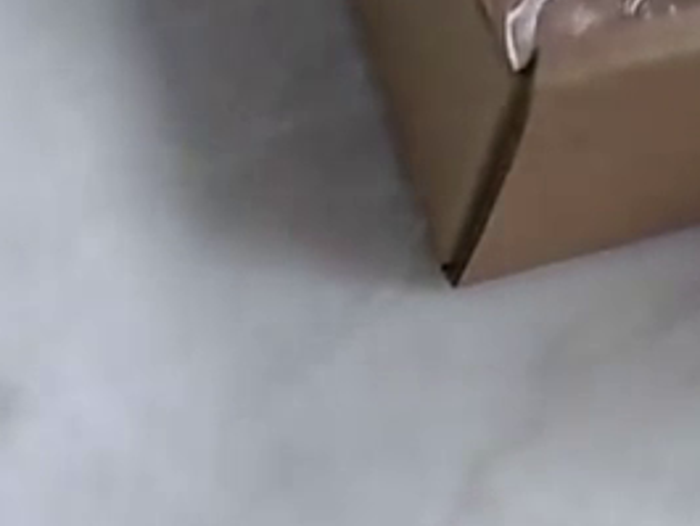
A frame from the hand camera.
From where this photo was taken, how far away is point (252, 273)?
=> about 0.181 m
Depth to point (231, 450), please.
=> about 0.171 m
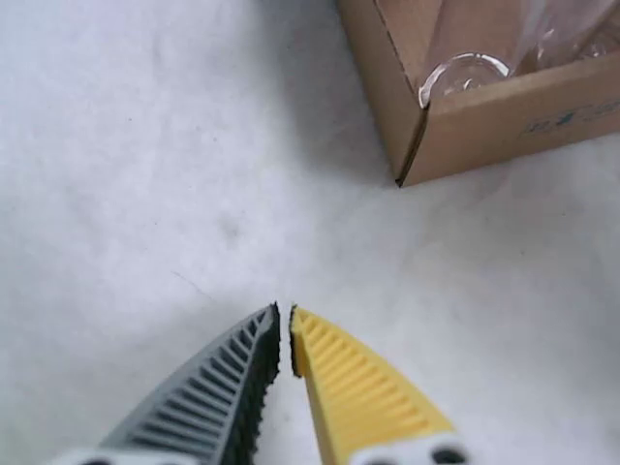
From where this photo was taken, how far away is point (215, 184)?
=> about 0.188 m
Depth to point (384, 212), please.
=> about 0.181 m
